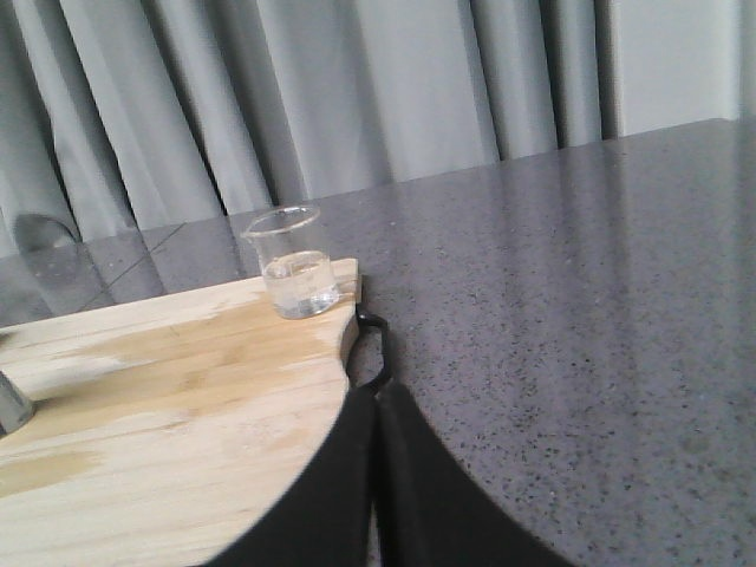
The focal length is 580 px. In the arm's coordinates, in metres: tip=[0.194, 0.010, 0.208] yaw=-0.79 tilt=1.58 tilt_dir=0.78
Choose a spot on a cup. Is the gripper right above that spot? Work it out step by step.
Cup: pixel (287, 235)
Where the gripper would land: below the image
Error right in the image ≈ -0.062 m
Error up in the image ≈ 0.236 m
Image right, in the arm's axes = (cos(yaw), sin(yaw)) = (cos(-0.79), sin(-0.79)) = (0.704, -0.710)
Image up, in the arm's axes = (-sin(yaw), cos(yaw)) = (0.710, 0.704)
Move = error right × image right + error up × image up = -0.062 × (0.704, -0.710) + 0.236 × (0.710, 0.704) = (0.124, 0.210) m
Goal = tip + move = (0.194, 0.010) + (0.124, 0.210) = (0.318, 0.220) m
Length of the move = √(0.124² + 0.210²) = 0.244 m
Lined up (within 0.02 m)? 0.244 ≥ 0.02, so no
